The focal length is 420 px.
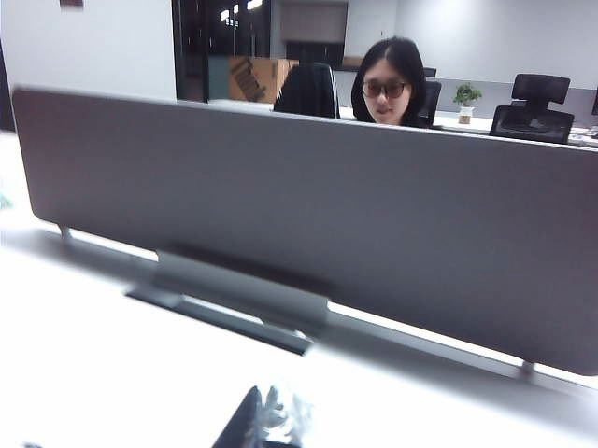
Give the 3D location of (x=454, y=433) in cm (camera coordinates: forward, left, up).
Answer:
(53.3, -18.7, -26.4)

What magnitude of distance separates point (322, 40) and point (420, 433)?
5.190 meters

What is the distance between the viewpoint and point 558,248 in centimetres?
56.0

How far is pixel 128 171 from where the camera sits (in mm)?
837

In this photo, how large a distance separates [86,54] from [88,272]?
2826 mm

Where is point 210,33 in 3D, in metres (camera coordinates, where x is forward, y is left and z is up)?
(4.573, 1.003, 2.034)

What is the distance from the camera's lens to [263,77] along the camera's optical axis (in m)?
4.082

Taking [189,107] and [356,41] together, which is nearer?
[189,107]

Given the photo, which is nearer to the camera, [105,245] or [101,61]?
[105,245]

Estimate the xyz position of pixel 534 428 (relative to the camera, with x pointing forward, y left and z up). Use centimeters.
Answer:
(54.7, -29.6, -26.5)

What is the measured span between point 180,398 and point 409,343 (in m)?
0.364

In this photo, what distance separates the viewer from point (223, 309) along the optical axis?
29.59 inches

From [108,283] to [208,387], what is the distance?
361mm

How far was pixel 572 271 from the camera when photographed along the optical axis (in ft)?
1.844

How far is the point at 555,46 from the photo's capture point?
431.9 centimetres

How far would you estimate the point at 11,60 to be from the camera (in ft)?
8.971

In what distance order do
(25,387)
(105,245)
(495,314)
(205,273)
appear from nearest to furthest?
(25,387) → (495,314) → (205,273) → (105,245)

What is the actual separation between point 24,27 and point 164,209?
9.008ft

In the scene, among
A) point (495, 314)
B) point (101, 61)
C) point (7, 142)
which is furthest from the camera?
point (101, 61)

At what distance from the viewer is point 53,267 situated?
860 mm

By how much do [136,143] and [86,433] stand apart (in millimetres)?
506

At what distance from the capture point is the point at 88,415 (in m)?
0.520

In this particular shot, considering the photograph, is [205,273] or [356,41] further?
[356,41]
